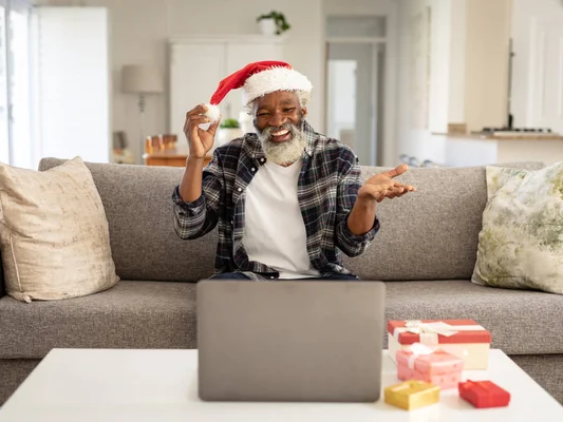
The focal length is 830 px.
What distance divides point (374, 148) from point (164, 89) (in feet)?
9.79

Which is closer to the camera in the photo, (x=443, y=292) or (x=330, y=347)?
(x=330, y=347)

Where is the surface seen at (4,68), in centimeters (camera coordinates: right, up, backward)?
(-241, 125, -723)

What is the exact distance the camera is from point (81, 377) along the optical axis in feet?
5.27

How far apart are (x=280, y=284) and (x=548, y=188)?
149cm

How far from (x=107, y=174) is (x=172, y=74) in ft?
23.4

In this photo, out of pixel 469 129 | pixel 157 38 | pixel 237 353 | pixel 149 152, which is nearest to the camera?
pixel 237 353

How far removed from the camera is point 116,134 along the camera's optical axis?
32.7ft

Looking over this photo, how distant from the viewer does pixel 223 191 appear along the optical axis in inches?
100

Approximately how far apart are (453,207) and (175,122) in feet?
24.4

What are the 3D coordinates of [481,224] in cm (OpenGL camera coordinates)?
(69, -5, -290)

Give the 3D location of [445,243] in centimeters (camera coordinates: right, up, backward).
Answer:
(57, -11, -287)

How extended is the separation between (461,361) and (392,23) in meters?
9.52

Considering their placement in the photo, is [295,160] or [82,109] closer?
[295,160]

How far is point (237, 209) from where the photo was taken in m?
2.46

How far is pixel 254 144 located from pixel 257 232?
0.29 meters

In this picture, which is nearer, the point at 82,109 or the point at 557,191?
the point at 557,191

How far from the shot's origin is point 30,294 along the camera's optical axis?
2401 mm

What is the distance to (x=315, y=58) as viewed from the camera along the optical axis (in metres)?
10.2

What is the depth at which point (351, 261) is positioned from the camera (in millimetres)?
2827

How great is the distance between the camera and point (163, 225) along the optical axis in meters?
2.82

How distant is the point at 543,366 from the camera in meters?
2.45

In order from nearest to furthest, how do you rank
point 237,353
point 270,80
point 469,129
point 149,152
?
point 237,353 → point 270,80 → point 149,152 → point 469,129
